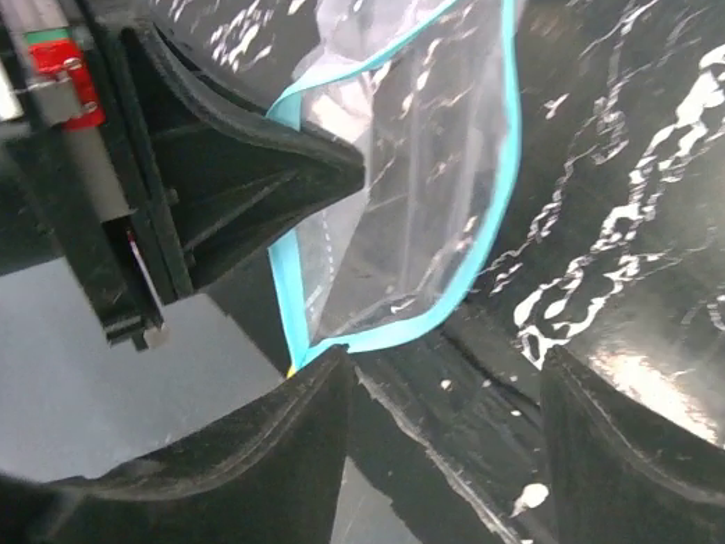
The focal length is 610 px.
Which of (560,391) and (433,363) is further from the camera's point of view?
(433,363)

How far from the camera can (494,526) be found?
0.379m

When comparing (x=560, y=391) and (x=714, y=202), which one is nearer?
(x=560, y=391)

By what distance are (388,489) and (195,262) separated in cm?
28.1

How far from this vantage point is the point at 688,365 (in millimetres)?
317

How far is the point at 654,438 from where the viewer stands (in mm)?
82

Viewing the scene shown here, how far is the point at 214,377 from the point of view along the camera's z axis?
52.8 cm

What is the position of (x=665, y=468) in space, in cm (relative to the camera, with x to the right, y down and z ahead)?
(3.7, 2.4, 6.9)

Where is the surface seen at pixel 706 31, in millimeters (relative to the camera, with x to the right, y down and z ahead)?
(194, -137, 316)

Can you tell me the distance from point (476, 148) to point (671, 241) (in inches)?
5.51

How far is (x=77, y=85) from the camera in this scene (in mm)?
130

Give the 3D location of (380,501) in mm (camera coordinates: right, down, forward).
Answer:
(14, 164, 431)

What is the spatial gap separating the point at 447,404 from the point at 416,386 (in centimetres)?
2.6

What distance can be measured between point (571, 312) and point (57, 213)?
0.291 meters

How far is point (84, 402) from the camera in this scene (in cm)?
62.9

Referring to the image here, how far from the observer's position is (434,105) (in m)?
0.416

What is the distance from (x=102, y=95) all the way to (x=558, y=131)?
0.294 metres

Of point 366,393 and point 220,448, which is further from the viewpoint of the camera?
point 366,393

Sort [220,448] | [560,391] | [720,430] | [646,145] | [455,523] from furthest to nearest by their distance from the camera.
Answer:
[455,523] → [646,145] → [720,430] → [560,391] → [220,448]

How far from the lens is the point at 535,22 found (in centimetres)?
37.5

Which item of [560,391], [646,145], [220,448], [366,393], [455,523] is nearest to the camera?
[220,448]

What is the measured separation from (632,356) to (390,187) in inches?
8.00

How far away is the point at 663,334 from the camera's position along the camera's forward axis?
325 millimetres
